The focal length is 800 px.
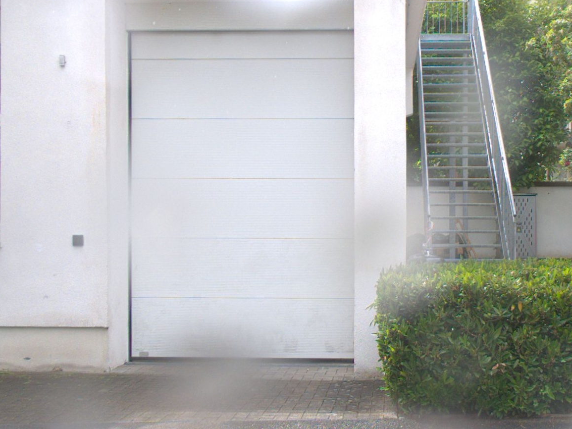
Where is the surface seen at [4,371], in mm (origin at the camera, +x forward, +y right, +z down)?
(8214, -2766, 1479)

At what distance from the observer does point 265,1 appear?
8383 millimetres

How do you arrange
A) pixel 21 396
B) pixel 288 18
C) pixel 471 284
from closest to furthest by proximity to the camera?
1. pixel 471 284
2. pixel 21 396
3. pixel 288 18

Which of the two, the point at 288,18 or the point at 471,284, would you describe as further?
the point at 288,18

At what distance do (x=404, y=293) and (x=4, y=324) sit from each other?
14.3 feet

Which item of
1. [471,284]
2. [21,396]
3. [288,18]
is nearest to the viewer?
[471,284]

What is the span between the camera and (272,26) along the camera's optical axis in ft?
27.7

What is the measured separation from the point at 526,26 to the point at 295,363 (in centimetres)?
1336

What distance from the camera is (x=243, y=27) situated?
8511 mm

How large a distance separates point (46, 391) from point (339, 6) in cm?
470

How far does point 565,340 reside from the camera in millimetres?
5641

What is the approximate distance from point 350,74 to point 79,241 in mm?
3199

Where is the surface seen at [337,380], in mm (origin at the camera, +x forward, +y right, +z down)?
(8296, 531, 1638)

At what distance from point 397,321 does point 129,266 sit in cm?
375

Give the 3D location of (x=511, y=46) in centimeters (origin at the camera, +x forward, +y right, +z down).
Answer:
(1851, 532, -380)

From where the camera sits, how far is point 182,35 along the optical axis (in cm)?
864

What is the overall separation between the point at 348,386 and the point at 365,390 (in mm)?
608

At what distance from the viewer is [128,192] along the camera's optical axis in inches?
341

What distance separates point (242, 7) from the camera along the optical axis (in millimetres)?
8467

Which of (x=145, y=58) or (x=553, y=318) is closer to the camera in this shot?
(x=553, y=318)

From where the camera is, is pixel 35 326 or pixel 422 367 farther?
pixel 35 326

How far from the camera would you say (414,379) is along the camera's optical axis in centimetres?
575

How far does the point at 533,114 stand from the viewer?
60.1ft
